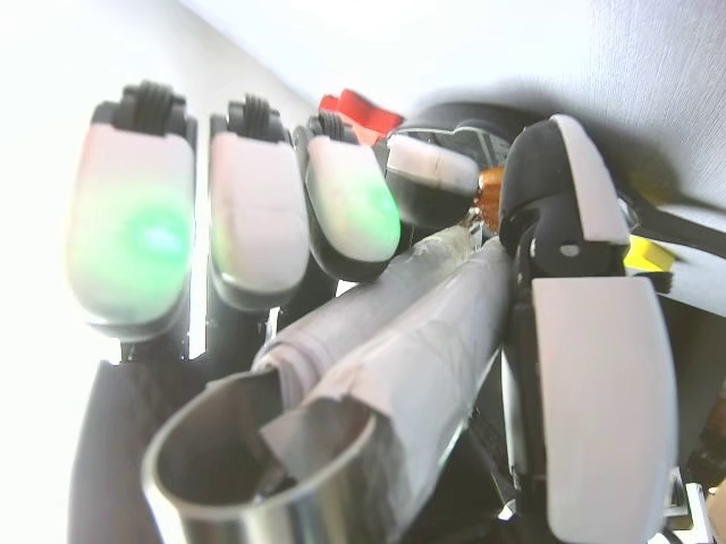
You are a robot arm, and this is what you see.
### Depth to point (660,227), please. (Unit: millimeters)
192 mm

